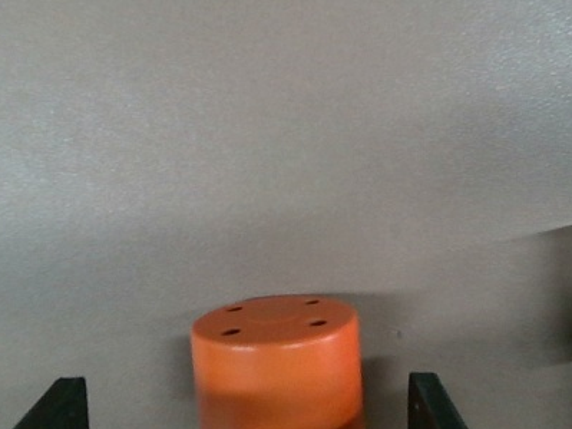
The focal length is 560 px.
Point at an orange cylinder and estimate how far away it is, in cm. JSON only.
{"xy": [275, 359], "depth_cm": 13.1}
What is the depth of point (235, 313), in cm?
15.9
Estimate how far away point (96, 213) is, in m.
0.177
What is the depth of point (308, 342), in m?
0.132
